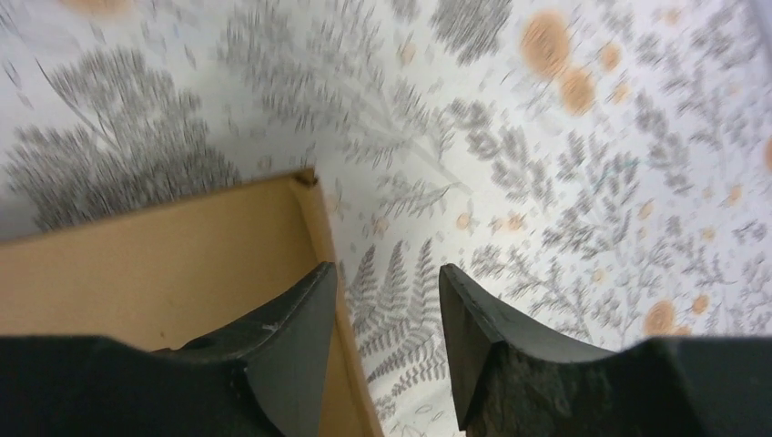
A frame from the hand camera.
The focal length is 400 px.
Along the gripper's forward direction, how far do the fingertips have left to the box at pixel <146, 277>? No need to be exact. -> 2 cm
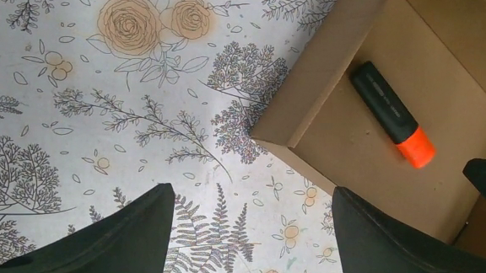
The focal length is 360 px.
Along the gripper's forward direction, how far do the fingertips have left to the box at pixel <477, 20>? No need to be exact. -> 18 cm
